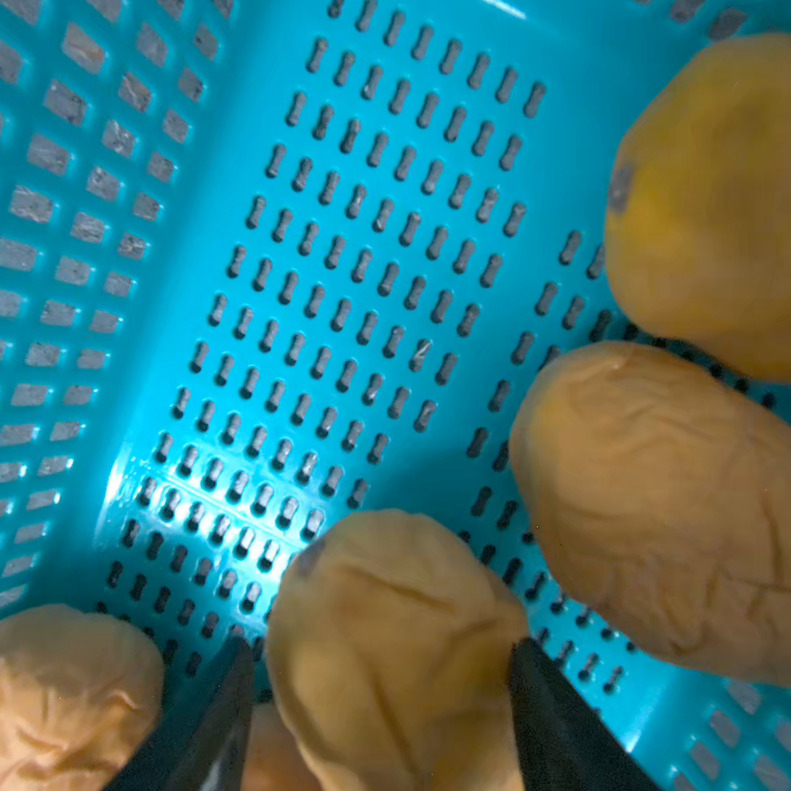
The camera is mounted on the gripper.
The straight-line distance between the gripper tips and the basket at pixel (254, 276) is 105 millimeters.
